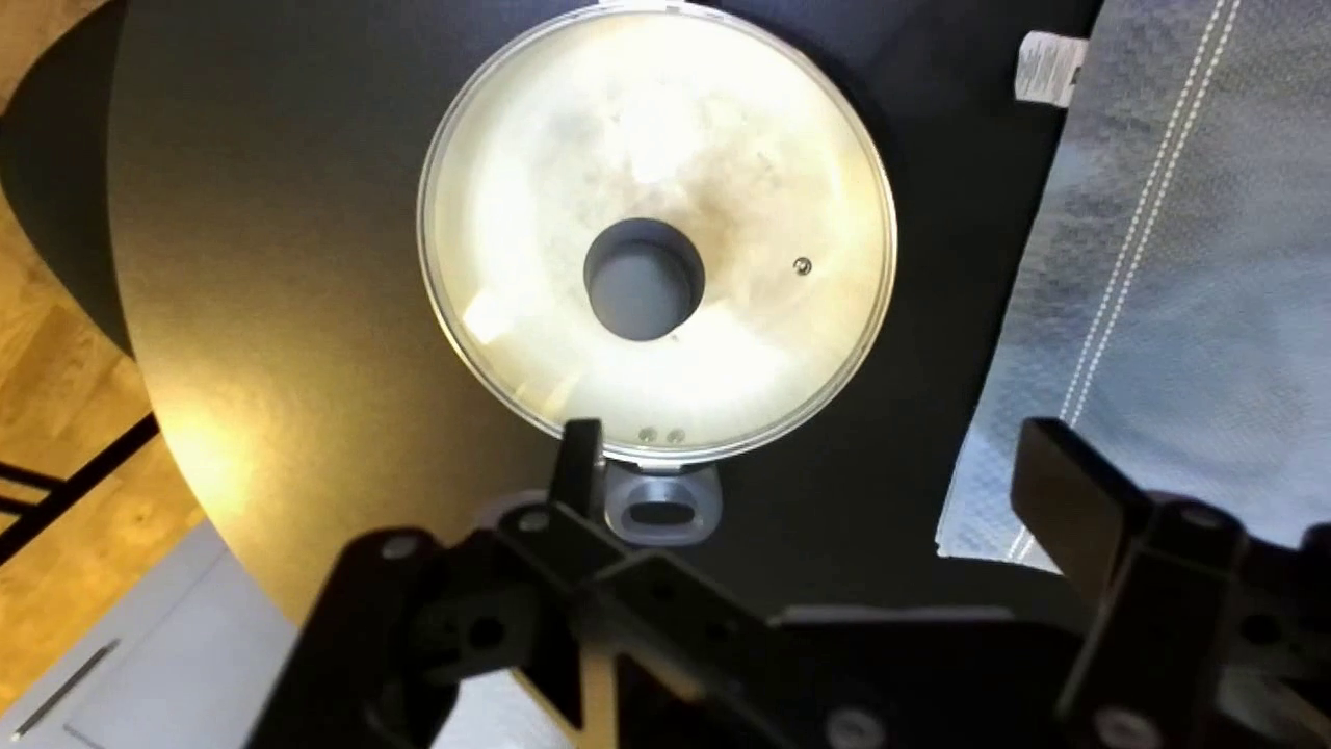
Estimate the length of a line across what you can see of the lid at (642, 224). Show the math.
Physical size ≈ 26.4 cm
Edge pixels: (434, 142), (881, 320)
Size in the image = sqrt((881 - 434)^2 + (320 - 142)^2) = 481 px
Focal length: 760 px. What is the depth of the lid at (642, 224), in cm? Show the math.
Distance = focal length * physical size / size in the image = 760 * 26.4 / 481 = 41.7 cm
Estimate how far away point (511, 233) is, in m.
0.495
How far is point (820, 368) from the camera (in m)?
0.450
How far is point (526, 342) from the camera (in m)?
0.518
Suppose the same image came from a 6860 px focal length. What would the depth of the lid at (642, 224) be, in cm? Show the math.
Distance = focal length * physical size / size in the image = 6860 * 26.4 / 481 = 376.5 cm
